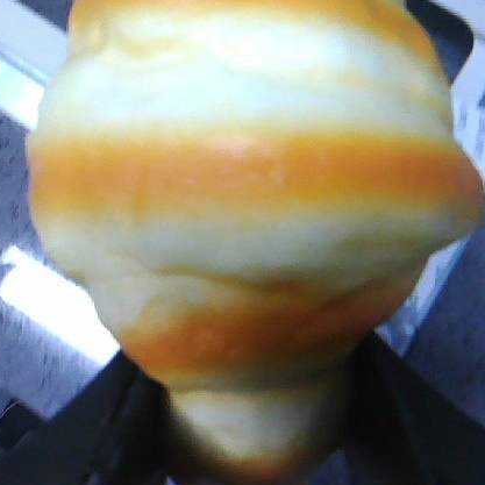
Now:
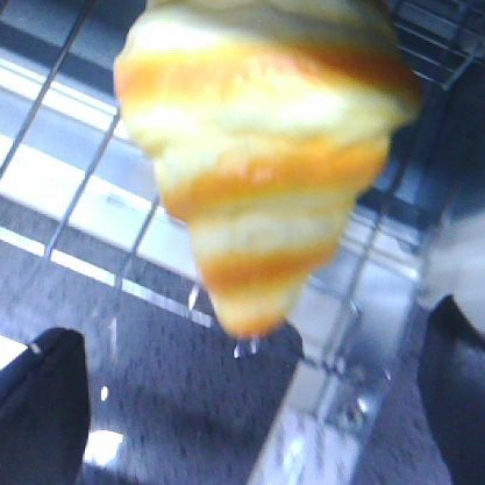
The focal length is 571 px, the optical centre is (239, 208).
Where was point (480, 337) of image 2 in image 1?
on the gripper
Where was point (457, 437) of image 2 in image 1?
on the gripper
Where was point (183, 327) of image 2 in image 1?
hidden
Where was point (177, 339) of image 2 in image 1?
hidden
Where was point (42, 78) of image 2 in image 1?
out of view
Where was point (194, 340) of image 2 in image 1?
hidden
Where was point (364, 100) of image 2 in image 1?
moved
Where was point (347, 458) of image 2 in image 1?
out of view
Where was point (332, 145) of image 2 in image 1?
moved
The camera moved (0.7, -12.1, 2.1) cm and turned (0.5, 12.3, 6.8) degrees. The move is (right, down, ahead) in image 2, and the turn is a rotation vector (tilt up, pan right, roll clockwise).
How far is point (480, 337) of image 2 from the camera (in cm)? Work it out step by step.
Same point in image 1: it moves with the camera, so can't triangulate
Depth ≈ 10.2 cm
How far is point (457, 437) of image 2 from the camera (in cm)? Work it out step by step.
Same point in image 1: it moves with the camera, so can't triangulate
Depth ≈ 9.8 cm
